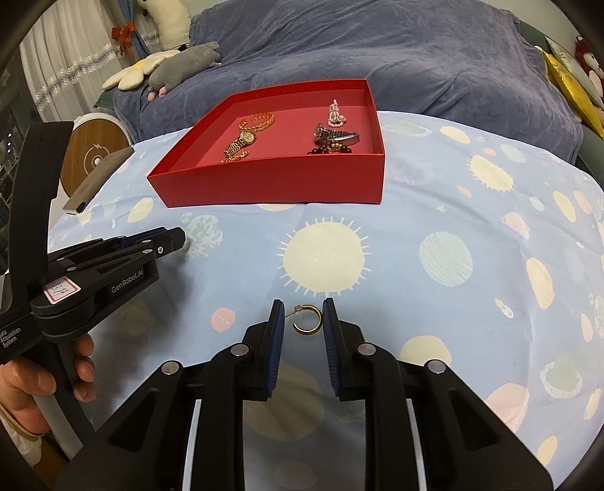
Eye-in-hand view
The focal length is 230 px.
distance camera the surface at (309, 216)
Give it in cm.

19.6 cm

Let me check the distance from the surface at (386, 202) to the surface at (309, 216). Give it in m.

0.069 m

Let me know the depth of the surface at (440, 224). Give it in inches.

6.7 in

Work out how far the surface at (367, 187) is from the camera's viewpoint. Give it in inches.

7.0 in

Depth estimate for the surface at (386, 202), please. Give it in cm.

19.2 cm

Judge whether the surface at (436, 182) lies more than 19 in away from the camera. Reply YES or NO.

NO

